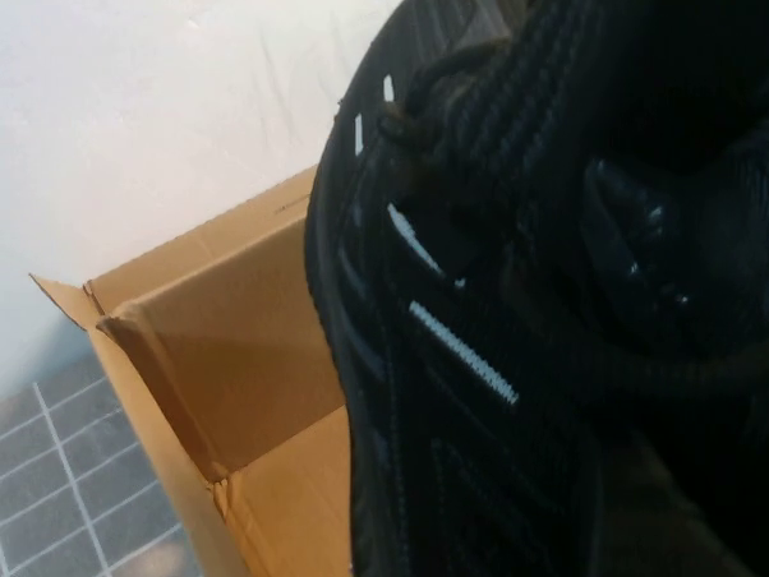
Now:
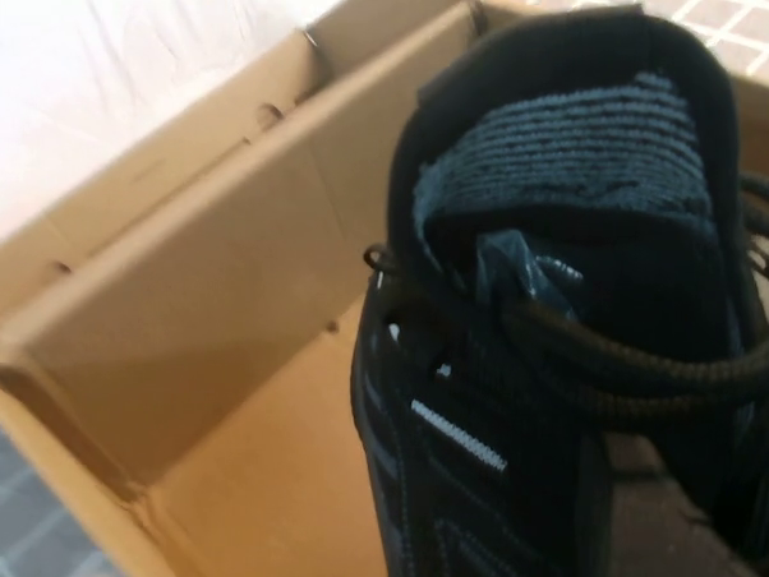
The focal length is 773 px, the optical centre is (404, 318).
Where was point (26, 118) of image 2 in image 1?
[196, 140]
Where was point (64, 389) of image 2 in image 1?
[170, 356]
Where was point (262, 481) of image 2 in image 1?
[334, 484]
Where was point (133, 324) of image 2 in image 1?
[240, 308]
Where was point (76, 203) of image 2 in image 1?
[225, 222]
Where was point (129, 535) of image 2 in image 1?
[186, 468]
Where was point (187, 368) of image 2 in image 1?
[283, 362]
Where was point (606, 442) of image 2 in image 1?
on the gripper
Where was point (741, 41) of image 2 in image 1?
out of view
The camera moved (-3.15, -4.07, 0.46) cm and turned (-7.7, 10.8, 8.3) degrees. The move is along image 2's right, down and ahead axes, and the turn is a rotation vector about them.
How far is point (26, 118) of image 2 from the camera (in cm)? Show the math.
In image 1: (196, 140)
Lens distortion: small
Corrected for the turn = (196, 140) rotated by (7.7, -10.8, -8.3) degrees = (-18, 55)
Disparity in y = 55 - 118 = -63 px
Pixels from centre = 55 - 318 = -263 px
Depth = (focal length · move down - pixels from centre · move ahead) / disparity = (773 · (-4.07) - (-263) · 0.46) / (-63) = (-3146.11 - (-120.98)) / (-63) = -3025.13 / (-63) = 48.0 cm
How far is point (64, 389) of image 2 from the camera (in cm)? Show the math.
In image 1: (170, 356)
Lens distortion: small
Corrected for the turn = (170, 356) rotated by (7.7, -10.8, -8.3) degrees = (1, 298)
Disparity in y = 298 - 389 = -91 px
Pixels from centre = 298 - 318 = -20 px
Depth = (focal length · move down - pixels from centre · move ahead) / disparity = (773 · (-4.07) - (-20) · 0.46) / (-91) = (-3146.11 - (-9.2)) / (-91) = -3136.91 / (-91) = 34.5 cm
